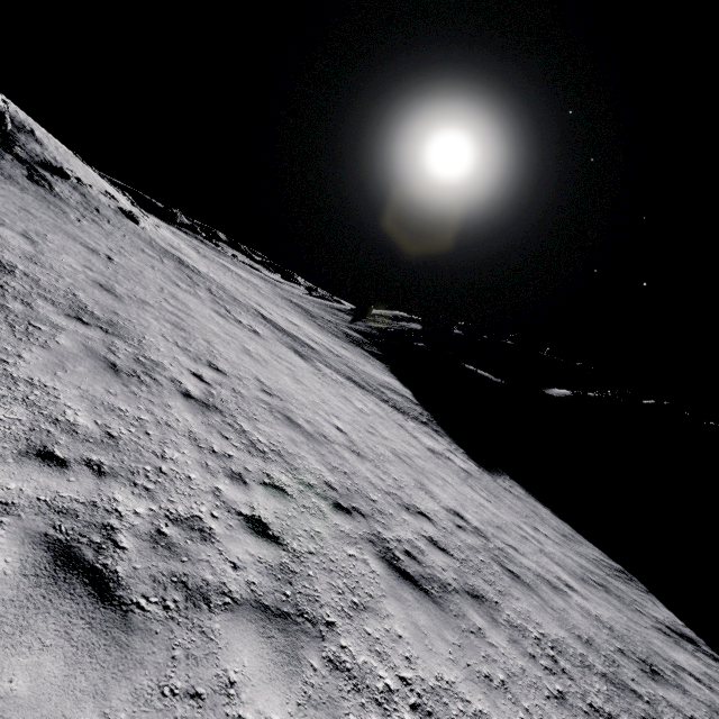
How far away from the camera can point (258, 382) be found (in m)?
9.65

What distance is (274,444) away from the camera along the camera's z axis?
6852mm

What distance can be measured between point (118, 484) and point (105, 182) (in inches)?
1153

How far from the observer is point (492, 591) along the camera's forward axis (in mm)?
6746

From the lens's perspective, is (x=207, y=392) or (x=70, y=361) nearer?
(x=70, y=361)

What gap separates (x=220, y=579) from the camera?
3.46 metres

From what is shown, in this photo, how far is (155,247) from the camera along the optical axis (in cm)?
2022

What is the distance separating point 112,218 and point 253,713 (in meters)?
23.1

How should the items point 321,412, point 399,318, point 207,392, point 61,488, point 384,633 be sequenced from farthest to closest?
point 399,318
point 321,412
point 207,392
point 384,633
point 61,488

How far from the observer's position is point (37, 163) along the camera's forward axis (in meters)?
18.0

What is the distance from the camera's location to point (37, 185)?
602 inches

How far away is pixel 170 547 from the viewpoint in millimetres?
3432

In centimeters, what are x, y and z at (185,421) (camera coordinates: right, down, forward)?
(-274, 98, 567)

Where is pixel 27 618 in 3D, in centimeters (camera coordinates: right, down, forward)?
(-214, 167, 232)

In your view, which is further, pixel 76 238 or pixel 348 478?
pixel 76 238

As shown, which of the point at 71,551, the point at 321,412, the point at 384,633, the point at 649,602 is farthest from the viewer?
the point at 649,602

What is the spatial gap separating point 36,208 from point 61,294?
26.1 feet

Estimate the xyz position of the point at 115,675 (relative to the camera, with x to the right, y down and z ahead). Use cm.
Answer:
(-158, 204, 232)

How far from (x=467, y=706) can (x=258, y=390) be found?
7045 millimetres

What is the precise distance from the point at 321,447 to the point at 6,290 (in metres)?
6.32

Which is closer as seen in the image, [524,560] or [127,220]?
[524,560]

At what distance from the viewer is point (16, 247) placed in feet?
26.1

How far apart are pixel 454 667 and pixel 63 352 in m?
6.80
